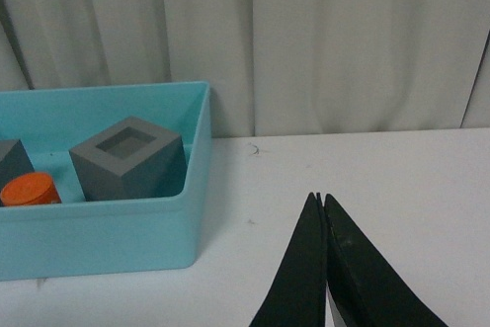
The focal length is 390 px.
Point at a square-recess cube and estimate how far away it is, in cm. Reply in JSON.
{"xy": [132, 160], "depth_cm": 42.2}
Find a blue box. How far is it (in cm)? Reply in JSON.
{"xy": [76, 236], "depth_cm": 36.2}
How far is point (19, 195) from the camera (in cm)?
38.2
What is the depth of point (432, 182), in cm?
51.0
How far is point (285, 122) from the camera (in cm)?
59.3
